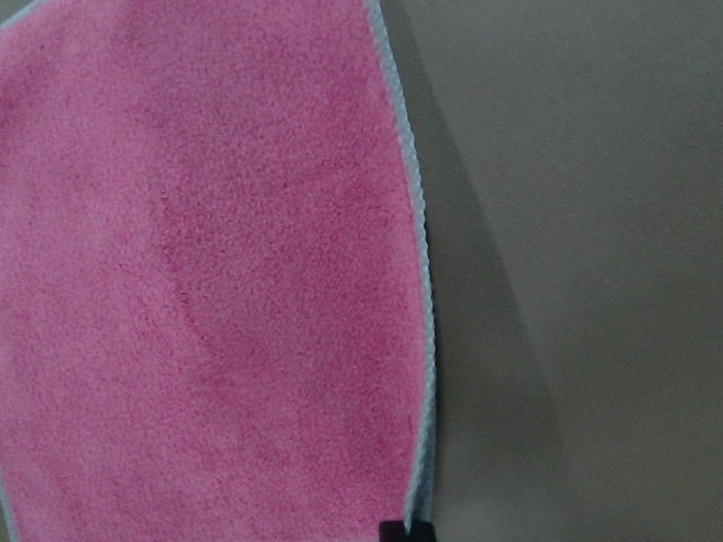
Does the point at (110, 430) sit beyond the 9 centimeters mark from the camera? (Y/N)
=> Y.
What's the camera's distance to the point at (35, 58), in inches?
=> Around 8.8 inches.
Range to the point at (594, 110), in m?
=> Around 0.153 meters.
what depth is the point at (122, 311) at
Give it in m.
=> Around 0.215 meters.
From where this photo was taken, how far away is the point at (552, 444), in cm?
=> Around 16.4 centimeters.
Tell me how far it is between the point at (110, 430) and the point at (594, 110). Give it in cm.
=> Around 21.9 centimeters.
